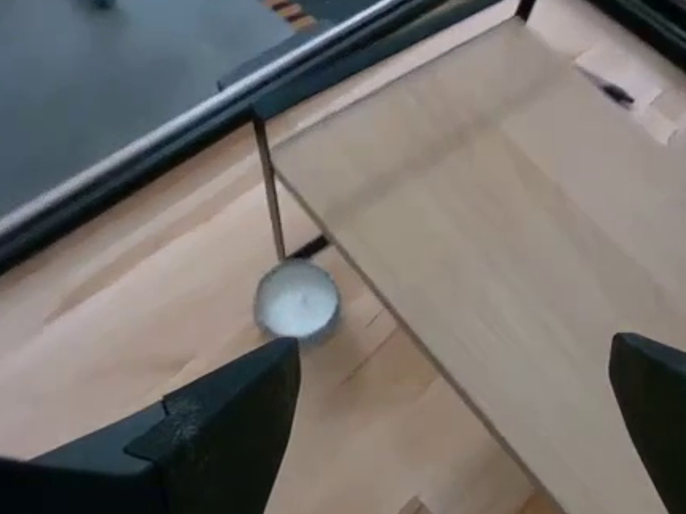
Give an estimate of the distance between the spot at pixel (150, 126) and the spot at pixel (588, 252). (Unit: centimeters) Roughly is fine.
The distance separating the spot at pixel (150, 126) and the spot at pixel (588, 252) is roughly 138 centimeters.
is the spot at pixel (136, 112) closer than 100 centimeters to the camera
no
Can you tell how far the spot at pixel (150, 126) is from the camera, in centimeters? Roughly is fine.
The camera is separated from the spot at pixel (150, 126) by 143 centimeters.
